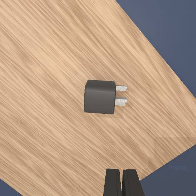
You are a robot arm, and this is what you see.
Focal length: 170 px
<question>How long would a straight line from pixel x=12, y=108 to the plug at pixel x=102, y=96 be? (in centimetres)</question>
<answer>15.0</answer>
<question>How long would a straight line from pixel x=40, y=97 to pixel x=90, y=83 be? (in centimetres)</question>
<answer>8.8</answer>
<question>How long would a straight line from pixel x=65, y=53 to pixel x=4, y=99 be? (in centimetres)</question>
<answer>12.0</answer>
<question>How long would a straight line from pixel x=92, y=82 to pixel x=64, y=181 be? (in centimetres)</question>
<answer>19.6</answer>
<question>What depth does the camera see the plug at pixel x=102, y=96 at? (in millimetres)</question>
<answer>215</answer>
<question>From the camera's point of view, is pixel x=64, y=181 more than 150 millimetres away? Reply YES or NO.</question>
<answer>YES</answer>
